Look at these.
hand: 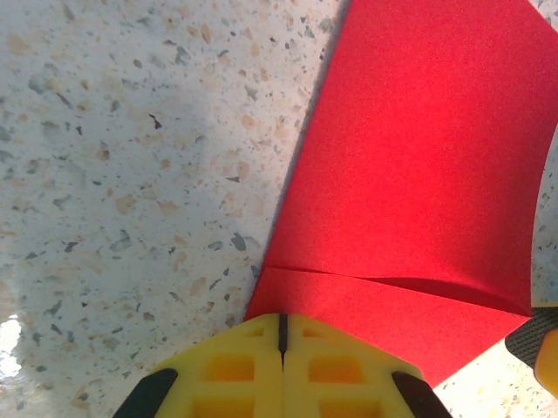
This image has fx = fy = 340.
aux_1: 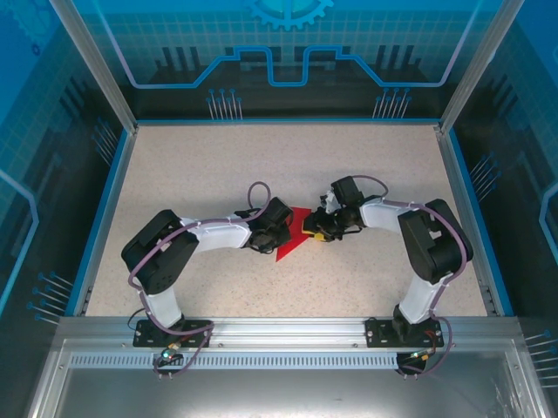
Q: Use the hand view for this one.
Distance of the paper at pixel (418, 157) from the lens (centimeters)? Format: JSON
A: {"estimate_cm": 10.2}
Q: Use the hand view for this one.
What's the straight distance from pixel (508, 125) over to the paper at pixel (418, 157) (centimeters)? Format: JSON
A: {"estimate_cm": 3.9}
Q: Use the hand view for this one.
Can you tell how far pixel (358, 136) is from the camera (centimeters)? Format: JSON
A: {"estimate_cm": 9.3}
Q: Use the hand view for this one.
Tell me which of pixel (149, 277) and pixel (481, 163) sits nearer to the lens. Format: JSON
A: {"estimate": "pixel (149, 277)"}
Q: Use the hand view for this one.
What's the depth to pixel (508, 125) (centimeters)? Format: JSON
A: {"estimate_cm": 11.3}
